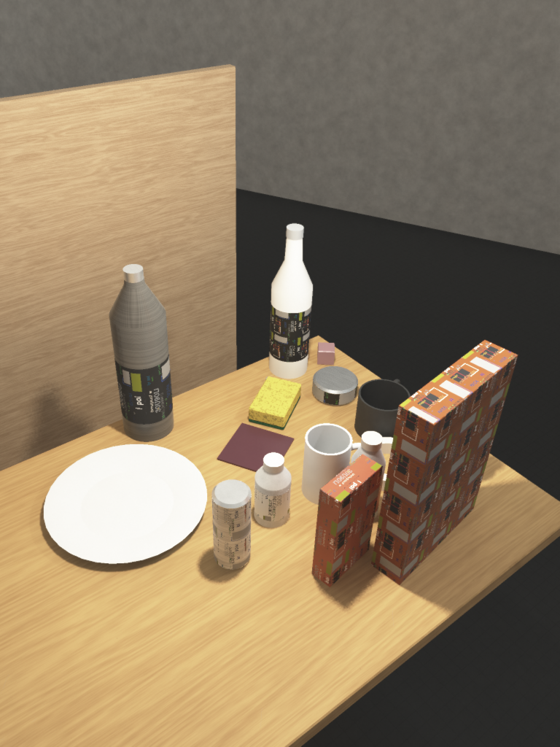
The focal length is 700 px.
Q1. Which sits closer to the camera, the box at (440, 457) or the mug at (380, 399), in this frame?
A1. the box

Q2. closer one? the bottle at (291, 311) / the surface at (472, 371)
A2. the surface at (472, 371)

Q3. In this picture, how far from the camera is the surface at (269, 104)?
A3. 3.98 meters

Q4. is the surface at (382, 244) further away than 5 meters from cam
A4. nope

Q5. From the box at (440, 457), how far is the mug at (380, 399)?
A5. 0.40 meters

